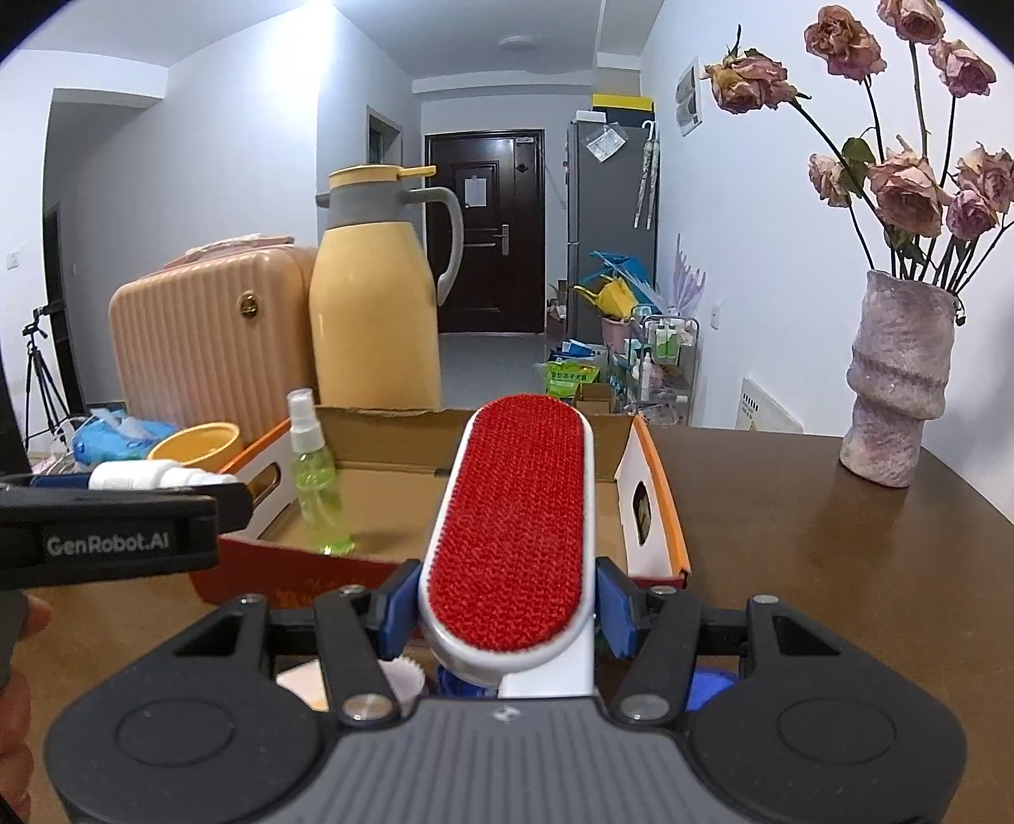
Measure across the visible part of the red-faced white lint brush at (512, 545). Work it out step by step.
Physical size ≈ 4.8 cm
Opposite edges: (428, 544), (595, 547)
Apparent size = √((595 - 428)² + (547 - 544)²) = 167 px
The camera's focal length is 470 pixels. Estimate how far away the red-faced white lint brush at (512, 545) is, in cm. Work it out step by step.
Distance from the camera = focal length · physical size / apparent size = 470 · 4.8 / 167 = 13.5 cm
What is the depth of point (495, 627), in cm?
11.2
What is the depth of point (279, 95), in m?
1.94
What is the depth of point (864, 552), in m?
0.33
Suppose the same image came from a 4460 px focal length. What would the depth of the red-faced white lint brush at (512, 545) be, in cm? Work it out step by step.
Distance from the camera = focal length · physical size / apparent size = 4460 · 4.8 / 167 = 128.2 cm
